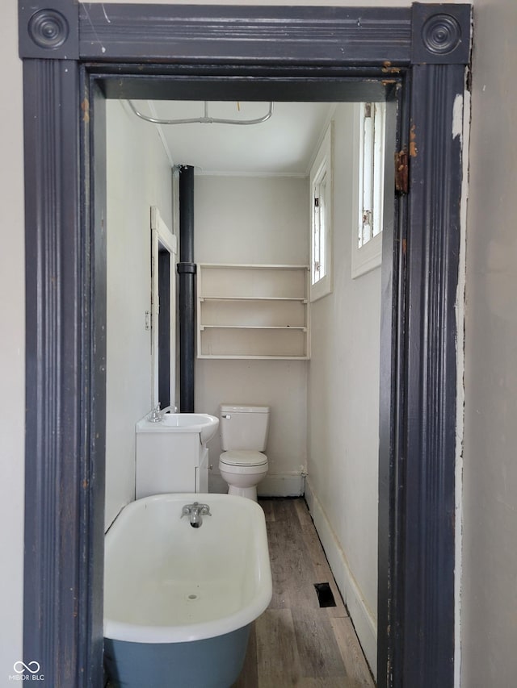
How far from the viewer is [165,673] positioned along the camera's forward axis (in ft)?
4.02

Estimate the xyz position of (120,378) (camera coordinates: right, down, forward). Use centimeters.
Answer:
(-65, 16, 186)

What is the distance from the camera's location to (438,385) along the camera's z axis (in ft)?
2.77

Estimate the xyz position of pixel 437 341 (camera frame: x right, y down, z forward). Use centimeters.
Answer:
(38, -1, 85)

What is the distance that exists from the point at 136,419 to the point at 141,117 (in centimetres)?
159

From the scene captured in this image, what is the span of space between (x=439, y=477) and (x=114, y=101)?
193 centimetres

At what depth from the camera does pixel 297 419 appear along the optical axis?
11.6 ft

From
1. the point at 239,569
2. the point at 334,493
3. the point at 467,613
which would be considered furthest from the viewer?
the point at 334,493

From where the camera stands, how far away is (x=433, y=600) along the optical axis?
0.84 metres

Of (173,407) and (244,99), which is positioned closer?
(244,99)

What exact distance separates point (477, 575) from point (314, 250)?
277cm

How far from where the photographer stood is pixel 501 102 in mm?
738

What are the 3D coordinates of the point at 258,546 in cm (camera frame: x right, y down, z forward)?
(0, 85, 167)

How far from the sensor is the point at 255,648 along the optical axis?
1764 mm

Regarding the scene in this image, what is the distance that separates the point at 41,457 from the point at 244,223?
3.01 m

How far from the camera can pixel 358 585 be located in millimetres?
1841

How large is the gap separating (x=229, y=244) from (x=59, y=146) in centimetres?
274

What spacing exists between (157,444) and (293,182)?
2.56m

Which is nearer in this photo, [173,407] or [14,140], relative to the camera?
[14,140]

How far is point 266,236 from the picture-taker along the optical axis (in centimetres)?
354

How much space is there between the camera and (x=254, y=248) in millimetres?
3537

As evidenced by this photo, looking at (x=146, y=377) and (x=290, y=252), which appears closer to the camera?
(x=146, y=377)

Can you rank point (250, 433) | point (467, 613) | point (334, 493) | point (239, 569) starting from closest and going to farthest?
1. point (467, 613)
2. point (239, 569)
3. point (334, 493)
4. point (250, 433)
